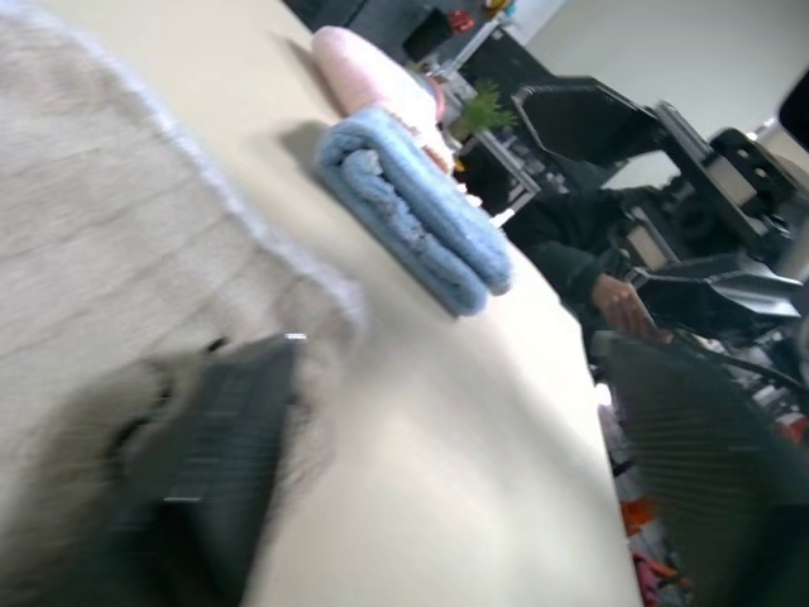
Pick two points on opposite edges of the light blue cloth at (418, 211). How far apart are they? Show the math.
Physical size ≈ 15.5 cm
Opposite edges: (334, 127), (501, 294)
Size in pixels = √((501 - 334)² + (294 - 127)²) = 236 px
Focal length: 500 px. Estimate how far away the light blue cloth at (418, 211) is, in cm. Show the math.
Depth = focal length · physical size / size in pixels = 500 · 15.5 / 236 = 32.8 cm
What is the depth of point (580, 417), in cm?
37.5
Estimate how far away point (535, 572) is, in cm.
19.5
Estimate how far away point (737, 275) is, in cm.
16.7
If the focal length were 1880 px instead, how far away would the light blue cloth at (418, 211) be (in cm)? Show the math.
Depth = focal length · physical size / size in pixels = 1880 · 15.5 / 236 = 123.5 cm
